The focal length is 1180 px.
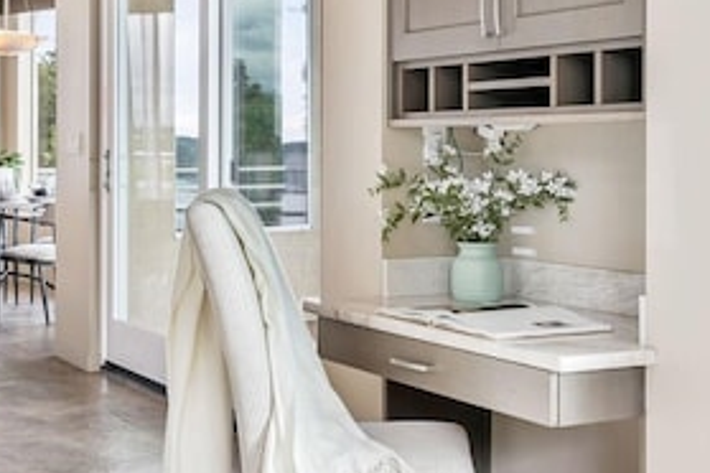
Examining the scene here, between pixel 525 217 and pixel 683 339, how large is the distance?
0.86m

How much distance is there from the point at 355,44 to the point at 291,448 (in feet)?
4.35

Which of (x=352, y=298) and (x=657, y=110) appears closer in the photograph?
(x=657, y=110)

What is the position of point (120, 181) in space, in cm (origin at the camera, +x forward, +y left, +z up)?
(568, 114, 27)

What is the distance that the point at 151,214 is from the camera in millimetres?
5492

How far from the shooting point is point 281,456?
2.40m

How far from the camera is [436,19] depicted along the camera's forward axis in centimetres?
299

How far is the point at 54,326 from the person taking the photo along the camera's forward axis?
678cm

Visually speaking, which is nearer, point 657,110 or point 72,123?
point 657,110

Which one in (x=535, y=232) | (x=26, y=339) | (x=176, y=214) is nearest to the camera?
(x=535, y=232)

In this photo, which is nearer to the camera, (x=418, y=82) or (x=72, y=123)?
(x=418, y=82)

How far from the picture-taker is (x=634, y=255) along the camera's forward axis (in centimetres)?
286

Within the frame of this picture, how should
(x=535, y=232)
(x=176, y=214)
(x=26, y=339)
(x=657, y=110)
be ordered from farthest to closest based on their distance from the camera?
1. (x=26, y=339)
2. (x=176, y=214)
3. (x=535, y=232)
4. (x=657, y=110)

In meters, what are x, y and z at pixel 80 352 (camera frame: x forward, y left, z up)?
(5.91, 1.39, -0.59)

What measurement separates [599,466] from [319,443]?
2.80 ft

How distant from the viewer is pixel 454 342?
8.53ft

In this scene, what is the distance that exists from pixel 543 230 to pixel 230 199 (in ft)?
3.10

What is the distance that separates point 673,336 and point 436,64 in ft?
3.20

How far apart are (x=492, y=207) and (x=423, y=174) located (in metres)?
0.34

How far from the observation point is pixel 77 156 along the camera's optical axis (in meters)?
5.88

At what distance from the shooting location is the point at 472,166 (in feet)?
10.9

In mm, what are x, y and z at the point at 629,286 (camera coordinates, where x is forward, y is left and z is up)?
(2869, -634, -112)

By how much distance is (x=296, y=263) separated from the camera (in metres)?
4.42
